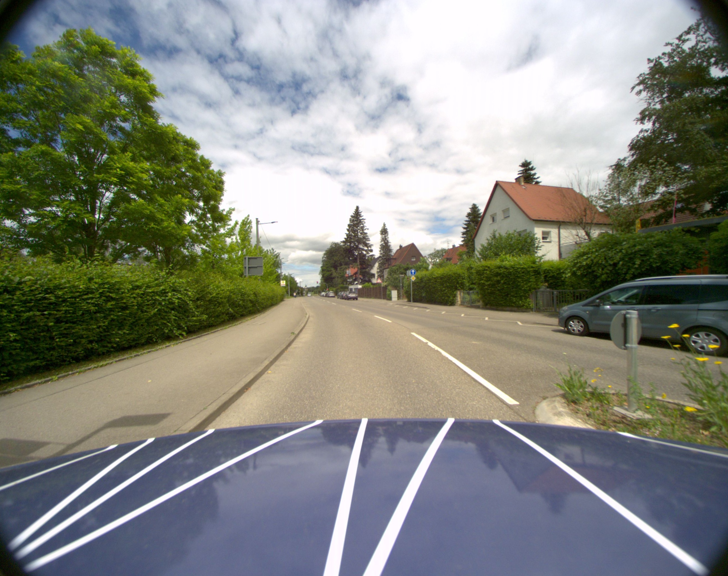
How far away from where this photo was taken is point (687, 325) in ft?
18.9

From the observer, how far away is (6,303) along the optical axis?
13.1 feet

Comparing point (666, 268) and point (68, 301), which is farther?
point (666, 268)

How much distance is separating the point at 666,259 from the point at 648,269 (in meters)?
0.49

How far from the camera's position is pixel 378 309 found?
20533 millimetres

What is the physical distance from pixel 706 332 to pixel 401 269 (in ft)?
104

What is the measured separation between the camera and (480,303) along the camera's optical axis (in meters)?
20.8

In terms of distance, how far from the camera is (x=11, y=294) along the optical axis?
409 cm

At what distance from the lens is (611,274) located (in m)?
9.80

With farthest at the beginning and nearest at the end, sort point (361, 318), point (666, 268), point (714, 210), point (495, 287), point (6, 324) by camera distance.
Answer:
point (714, 210), point (495, 287), point (361, 318), point (666, 268), point (6, 324)

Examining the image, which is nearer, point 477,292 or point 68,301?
point 68,301

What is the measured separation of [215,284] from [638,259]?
15.8 m

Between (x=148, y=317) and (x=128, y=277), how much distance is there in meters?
1.13

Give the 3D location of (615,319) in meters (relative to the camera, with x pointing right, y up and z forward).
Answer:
(6.85, -0.77, 7.01)

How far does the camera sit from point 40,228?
6189 mm

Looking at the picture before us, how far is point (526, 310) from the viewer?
14208 mm

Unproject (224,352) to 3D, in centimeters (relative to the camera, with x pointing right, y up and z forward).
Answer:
(-372, -163, 676)

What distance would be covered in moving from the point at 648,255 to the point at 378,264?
7048 cm

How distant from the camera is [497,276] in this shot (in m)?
15.8

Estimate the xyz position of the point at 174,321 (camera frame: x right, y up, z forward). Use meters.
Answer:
(-5.82, -0.93, 7.81)

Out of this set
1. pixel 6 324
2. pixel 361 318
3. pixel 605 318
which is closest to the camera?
pixel 6 324

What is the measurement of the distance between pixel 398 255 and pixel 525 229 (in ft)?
126

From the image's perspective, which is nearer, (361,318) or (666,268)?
(666,268)
